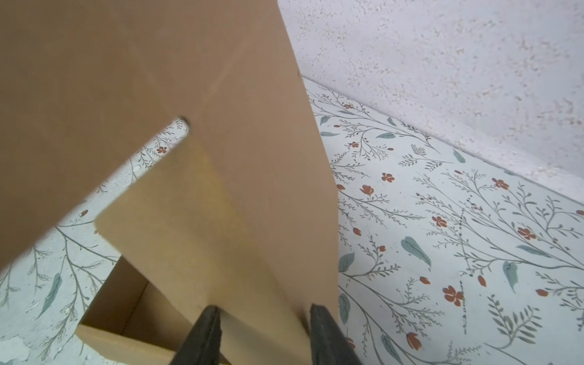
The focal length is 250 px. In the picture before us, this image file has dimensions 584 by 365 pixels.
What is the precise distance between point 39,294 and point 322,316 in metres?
0.249

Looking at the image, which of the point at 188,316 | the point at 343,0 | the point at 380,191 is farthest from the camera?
the point at 343,0

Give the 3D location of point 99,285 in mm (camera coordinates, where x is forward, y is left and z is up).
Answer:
(204, 169, -84)

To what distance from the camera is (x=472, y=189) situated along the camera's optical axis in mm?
347

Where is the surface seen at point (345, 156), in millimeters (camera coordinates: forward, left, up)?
(366, -73, 34)

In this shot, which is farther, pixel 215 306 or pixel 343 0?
pixel 343 0

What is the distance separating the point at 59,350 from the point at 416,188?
15.02 inches

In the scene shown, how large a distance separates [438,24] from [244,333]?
0.467 metres

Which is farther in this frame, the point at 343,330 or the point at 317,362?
the point at 343,330

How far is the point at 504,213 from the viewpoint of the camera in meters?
0.324

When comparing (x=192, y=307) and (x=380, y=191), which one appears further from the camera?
(x=380, y=191)

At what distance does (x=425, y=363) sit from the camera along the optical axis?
0.202m

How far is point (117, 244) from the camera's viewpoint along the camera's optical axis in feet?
0.253

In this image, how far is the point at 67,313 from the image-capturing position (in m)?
0.185

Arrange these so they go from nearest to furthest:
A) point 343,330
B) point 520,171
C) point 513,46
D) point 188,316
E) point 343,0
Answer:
point 188,316 < point 343,330 < point 513,46 < point 520,171 < point 343,0

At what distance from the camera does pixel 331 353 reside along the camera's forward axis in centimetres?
7.2

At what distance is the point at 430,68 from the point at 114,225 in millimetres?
485

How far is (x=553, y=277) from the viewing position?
0.270 metres

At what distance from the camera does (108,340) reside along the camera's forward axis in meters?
0.145

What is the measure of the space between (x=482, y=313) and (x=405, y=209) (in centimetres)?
11.0

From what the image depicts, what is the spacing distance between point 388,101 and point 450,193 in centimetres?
22.0

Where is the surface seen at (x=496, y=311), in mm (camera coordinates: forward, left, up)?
(238, -173, -103)

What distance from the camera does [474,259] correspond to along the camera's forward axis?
0.273m
